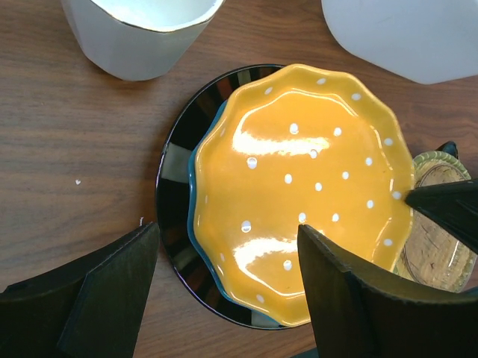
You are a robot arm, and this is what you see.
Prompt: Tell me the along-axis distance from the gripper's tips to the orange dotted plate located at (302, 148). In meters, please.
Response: Only counting the approach direction, the orange dotted plate located at (302, 148) is forward of the fingertip plane by 0.090 m.

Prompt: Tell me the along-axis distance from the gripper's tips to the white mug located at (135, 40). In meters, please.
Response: Only counting the approach direction, the white mug located at (135, 40) is forward of the fingertip plane by 0.069 m.

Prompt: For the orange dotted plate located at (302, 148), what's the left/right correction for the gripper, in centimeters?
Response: I need to move sideways to line up with the orange dotted plate located at (302, 148), and the move is 5.5 cm to the right.

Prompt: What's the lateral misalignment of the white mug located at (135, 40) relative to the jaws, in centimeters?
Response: To be in line with the white mug located at (135, 40), the fingertips should slide 4.6 cm to the left.

